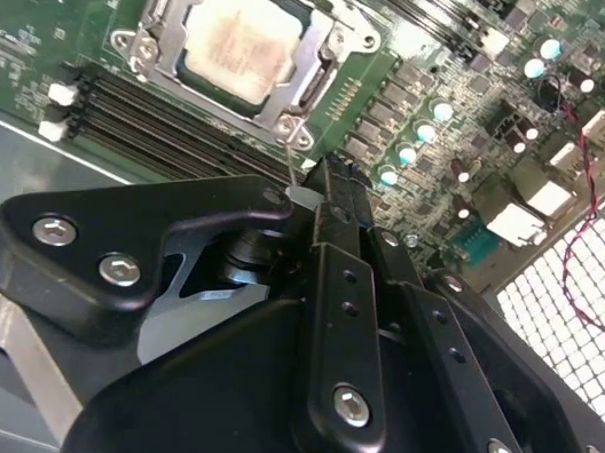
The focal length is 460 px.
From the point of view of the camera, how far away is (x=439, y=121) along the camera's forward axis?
213 mm

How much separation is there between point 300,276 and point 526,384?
0.052 m

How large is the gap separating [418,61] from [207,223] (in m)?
0.145

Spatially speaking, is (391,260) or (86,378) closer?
(86,378)

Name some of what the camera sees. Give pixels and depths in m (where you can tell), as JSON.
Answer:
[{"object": "cpu", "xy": [241, 36], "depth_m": 0.187}, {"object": "cover", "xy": [344, 41], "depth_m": 0.190}, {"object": "thin wire-like lever", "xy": [290, 165]}]

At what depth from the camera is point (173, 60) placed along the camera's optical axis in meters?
0.195

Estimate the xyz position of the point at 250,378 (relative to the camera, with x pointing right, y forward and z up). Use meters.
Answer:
(-0.008, 0.069, -0.023)

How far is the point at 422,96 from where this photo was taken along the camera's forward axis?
206 millimetres

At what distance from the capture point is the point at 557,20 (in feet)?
0.603

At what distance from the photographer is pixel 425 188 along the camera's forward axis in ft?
0.770

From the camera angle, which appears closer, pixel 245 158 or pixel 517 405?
pixel 517 405

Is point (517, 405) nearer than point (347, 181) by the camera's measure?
Yes

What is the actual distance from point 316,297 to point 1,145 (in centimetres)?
19.5

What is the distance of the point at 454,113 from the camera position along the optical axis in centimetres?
21.0

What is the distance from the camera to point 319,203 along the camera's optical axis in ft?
0.425

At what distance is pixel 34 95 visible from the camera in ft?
0.706

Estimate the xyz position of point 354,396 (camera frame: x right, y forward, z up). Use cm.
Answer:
(0.7, 6.6, -2.4)

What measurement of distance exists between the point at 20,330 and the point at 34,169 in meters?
0.166
